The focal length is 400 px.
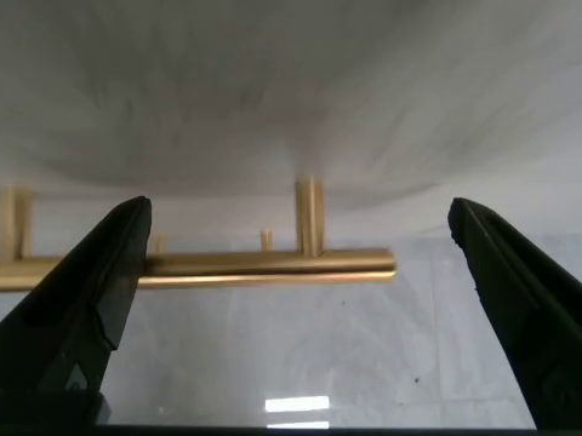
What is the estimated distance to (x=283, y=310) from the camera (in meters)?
0.549

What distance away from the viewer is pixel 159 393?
510mm

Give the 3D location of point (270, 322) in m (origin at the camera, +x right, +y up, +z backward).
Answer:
(-0.028, -0.144, -0.544)

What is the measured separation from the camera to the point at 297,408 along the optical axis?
533mm

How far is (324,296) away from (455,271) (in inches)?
7.92

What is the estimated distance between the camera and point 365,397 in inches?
21.62

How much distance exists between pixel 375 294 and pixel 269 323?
15.6 centimetres

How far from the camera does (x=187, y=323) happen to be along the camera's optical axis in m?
0.528

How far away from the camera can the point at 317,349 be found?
54.8cm

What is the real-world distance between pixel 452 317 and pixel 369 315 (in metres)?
0.126

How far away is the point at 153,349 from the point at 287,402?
19.4cm

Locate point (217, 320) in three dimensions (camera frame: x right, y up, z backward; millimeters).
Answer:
(-100, -139, -535)

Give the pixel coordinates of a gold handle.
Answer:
[155,269]

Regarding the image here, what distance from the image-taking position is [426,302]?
1.909 feet

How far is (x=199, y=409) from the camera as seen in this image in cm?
51.5
